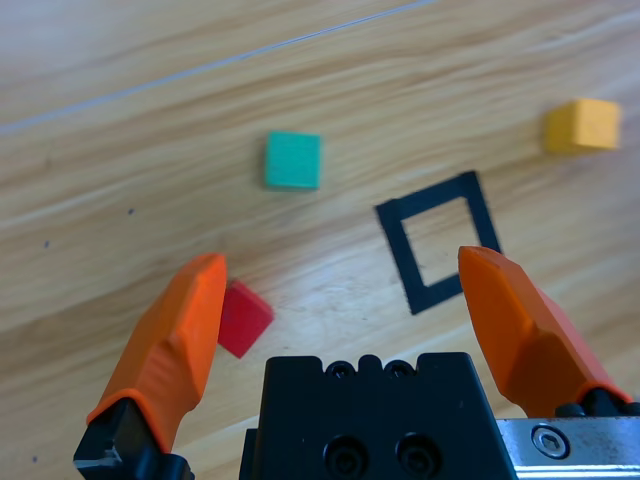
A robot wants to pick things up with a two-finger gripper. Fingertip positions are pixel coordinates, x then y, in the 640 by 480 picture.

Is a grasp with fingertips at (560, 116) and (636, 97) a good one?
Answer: No

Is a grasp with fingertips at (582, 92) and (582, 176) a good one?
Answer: Yes

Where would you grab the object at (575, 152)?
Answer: [[556, 89], [565, 174]]

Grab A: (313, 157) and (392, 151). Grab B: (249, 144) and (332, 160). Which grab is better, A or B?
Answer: B

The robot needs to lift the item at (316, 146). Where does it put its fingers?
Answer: [[251, 165], [327, 169]]

